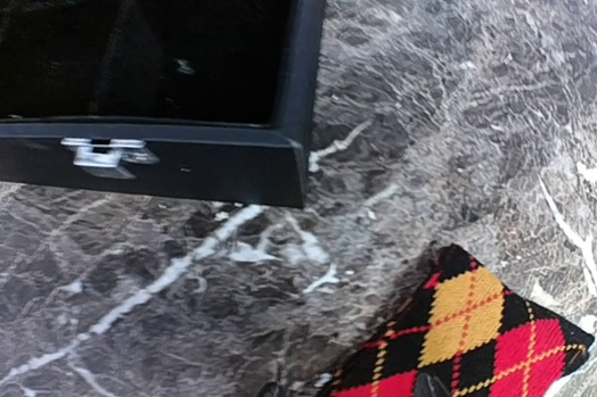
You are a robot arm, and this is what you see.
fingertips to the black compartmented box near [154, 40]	18 centimetres
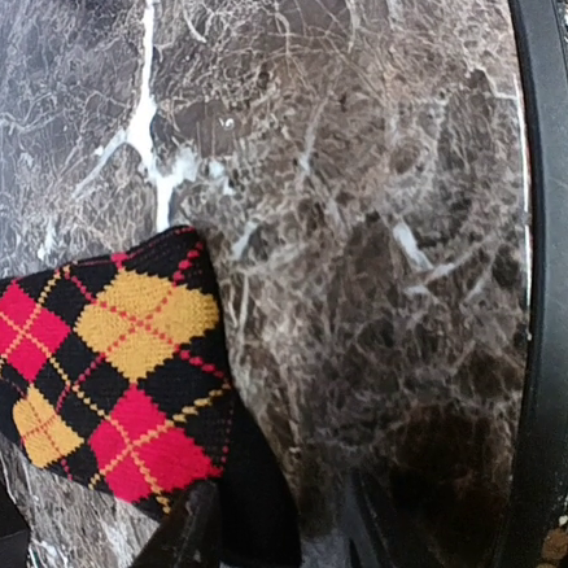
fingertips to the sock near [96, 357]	7 centimetres
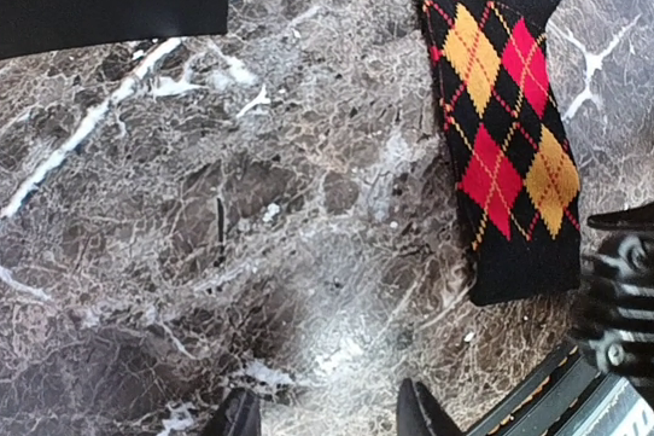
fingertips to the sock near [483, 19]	19 centimetres
